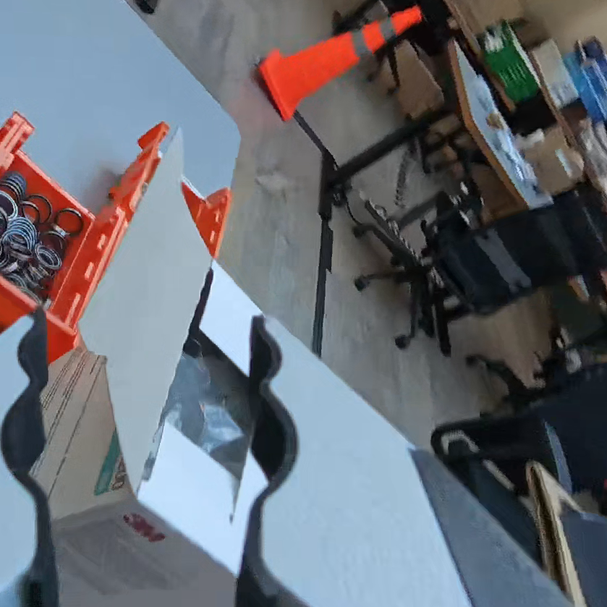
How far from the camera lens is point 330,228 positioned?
3148mm

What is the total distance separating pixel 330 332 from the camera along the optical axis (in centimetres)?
266.1

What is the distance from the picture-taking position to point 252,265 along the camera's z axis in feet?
7.652

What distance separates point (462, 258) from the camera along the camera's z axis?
3.010 m

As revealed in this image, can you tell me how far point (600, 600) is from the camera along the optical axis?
1298 millimetres

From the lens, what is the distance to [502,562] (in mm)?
78

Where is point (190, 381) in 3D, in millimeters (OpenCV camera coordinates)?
(-52, 36, 258)

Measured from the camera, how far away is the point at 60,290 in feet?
1.379

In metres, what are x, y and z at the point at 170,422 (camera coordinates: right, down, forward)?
(-0.056, 0.051, 0.235)

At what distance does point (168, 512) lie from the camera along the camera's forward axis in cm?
20.4

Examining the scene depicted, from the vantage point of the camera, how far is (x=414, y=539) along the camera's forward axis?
0.260ft
